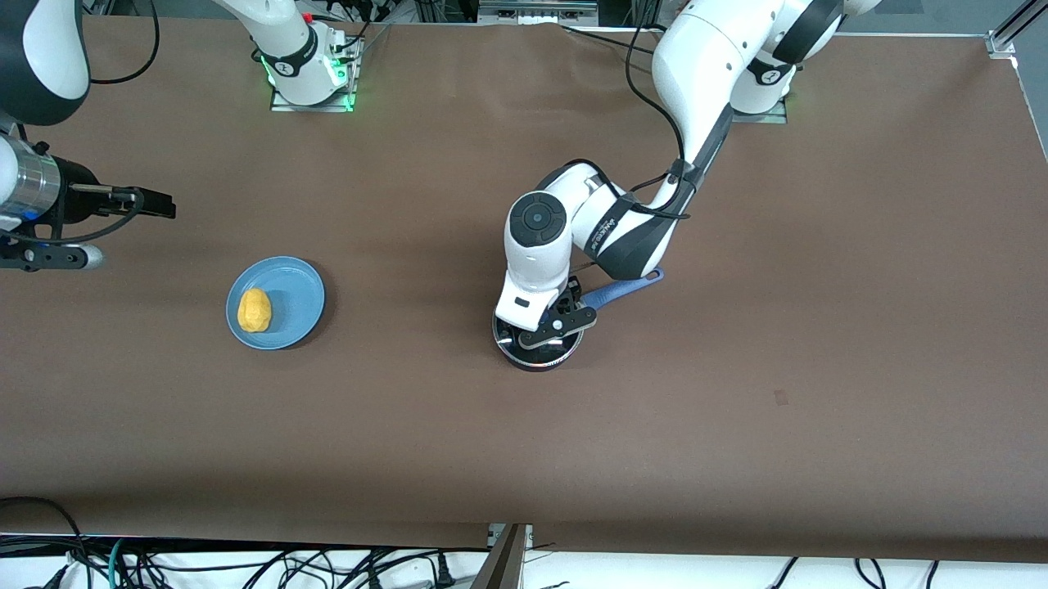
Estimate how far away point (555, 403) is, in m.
1.04
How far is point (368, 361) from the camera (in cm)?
106.4
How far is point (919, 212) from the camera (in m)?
1.17
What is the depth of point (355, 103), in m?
1.26
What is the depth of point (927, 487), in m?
0.99
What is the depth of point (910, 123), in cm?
124.4
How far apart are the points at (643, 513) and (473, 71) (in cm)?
103.5
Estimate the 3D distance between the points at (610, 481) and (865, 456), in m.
0.48
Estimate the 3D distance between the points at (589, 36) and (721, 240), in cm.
59.8
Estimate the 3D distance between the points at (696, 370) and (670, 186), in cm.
51.6
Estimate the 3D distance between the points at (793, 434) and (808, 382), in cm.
11.0
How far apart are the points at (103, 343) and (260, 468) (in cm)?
43.0
